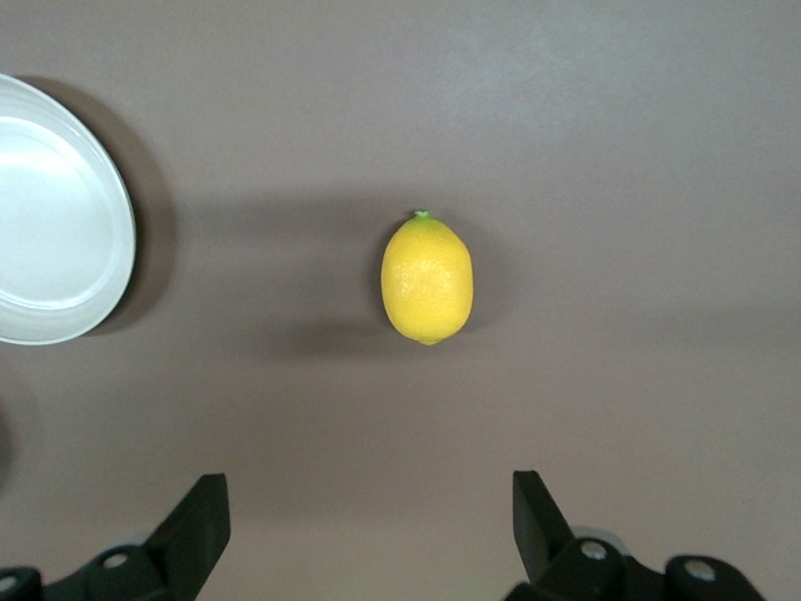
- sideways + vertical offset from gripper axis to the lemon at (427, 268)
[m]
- Right by 0.028 meters, up by 0.064 meters
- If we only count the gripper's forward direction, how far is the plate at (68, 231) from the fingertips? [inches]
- Approximately 8.7 inches
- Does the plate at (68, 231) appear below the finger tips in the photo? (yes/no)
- No
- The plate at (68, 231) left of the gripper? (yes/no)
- Yes
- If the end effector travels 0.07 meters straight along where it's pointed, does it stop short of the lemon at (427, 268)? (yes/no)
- Yes
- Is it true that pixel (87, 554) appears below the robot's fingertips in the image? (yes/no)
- Yes
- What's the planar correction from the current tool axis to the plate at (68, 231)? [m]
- Left by 0.246 meters, up by 0.090 meters
